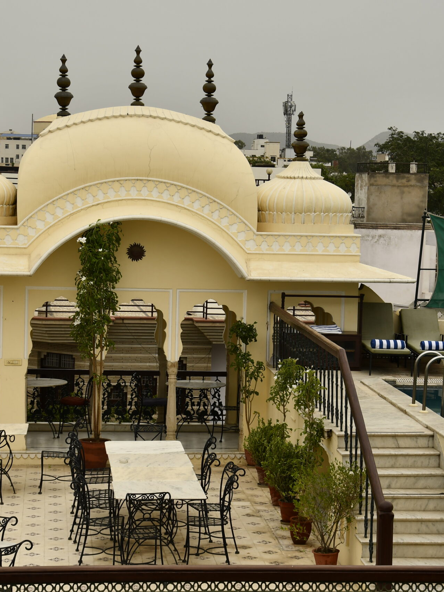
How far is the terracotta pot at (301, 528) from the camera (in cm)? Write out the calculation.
Edges: (298, 515), (298, 544)
Physical size ≈ 32.2 cm
Apparent size = 544 − 515 = 29 px
Focal length ≈ 950 px
Distance from the camera = focal length × physical size ÷ apparent size = 950 × 32.2 ÷ 29 = 1054.8 cm
